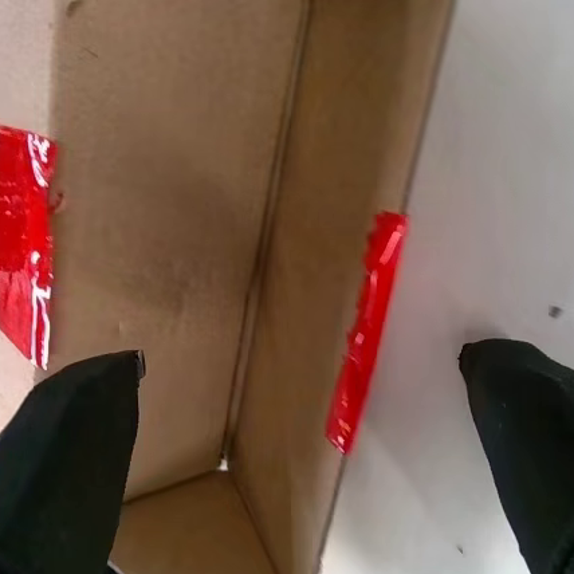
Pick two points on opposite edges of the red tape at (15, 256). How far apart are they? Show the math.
Real size: about 4.4 cm
Edge pixels: (15, 129), (15, 345)
Size in the image = 345 - 129 = 216 px
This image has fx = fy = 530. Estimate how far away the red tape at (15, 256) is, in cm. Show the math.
Depth = focal length * real size / size in the image = 530 * 4.4 / 216 = 10.8 cm
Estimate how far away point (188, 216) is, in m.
0.120
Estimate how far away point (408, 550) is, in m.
0.123
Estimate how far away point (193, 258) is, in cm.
12.7
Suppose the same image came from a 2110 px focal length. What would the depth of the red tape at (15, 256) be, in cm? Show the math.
Depth = focal length * real size / size in the image = 2110 * 4.4 / 216 = 43.0 cm
